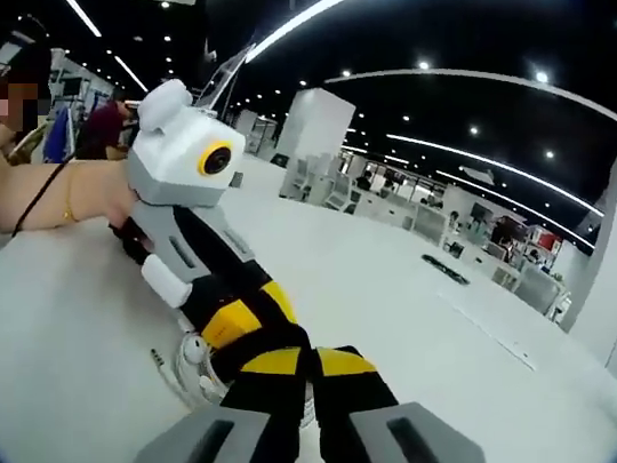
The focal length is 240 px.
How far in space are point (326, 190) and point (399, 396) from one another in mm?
3773

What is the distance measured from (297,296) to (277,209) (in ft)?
1.147

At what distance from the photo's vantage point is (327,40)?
110.94 inches

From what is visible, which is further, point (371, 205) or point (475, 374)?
point (371, 205)

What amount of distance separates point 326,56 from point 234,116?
3.014m

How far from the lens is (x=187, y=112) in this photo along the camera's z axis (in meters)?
0.116

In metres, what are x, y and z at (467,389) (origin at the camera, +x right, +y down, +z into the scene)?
(0.146, 0.141, 0.149)

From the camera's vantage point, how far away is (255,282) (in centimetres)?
14.6

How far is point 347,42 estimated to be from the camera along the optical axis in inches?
106.32

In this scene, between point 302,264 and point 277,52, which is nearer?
point 302,264

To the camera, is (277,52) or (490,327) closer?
(490,327)

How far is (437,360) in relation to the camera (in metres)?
0.185

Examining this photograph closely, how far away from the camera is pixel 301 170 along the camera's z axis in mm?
4584

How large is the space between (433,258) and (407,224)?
2116mm

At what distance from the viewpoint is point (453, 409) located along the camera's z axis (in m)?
0.123

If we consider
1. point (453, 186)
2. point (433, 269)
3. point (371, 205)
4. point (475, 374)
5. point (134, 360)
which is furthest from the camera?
point (453, 186)

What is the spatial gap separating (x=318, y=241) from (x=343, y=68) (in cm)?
429.6

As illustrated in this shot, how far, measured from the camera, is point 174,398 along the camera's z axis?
0.086 meters

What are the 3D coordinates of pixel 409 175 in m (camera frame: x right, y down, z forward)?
(2.354, -1.332, 5.209)

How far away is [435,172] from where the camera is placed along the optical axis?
523.4cm

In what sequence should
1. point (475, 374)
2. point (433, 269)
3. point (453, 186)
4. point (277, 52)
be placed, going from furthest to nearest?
point (453, 186)
point (277, 52)
point (433, 269)
point (475, 374)

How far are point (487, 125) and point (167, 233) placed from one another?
461.9 centimetres

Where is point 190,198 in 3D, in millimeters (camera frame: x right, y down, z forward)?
(-76, -22, 142)
